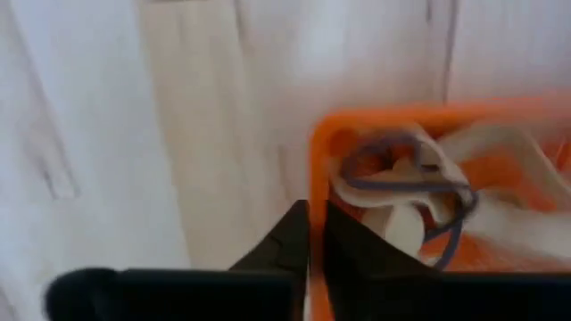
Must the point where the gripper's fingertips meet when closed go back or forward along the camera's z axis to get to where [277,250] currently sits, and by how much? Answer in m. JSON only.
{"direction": "back", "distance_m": 0.043}

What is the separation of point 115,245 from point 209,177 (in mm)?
62

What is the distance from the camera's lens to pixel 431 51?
0.13 m

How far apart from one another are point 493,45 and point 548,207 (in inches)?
3.02

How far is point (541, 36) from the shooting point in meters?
0.13

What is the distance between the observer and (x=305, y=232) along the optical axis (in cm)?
7.7

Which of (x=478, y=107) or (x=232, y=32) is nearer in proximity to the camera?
(x=232, y=32)

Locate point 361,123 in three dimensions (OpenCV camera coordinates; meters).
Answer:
(0.035, -0.018, 0.134)

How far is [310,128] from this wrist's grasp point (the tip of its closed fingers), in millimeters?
43

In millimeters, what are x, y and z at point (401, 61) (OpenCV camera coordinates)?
(52, -45, 129)

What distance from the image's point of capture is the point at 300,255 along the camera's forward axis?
0.06m

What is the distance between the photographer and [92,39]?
0.373ft

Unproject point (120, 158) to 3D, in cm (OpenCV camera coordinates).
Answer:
(-7.6, -0.2, 13.1)

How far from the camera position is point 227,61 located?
4.79 inches

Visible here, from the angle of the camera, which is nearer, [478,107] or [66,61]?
[66,61]

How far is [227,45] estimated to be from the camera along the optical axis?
0.12 meters

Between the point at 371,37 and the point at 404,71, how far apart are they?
2.2cm

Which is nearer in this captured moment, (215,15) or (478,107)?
(215,15)

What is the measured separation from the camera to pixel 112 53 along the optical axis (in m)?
0.12

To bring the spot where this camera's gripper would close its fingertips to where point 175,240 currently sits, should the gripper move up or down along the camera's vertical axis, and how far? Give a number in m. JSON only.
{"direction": "down", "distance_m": 0.022}

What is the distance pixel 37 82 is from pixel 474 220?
0.20 meters

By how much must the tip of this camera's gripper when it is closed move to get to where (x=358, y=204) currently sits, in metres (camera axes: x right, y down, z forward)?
(0.020, -0.001, 0.013)

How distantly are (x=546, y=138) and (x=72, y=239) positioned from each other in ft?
0.78

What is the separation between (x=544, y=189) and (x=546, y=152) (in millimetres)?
25

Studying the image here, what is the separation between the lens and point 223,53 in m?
0.12
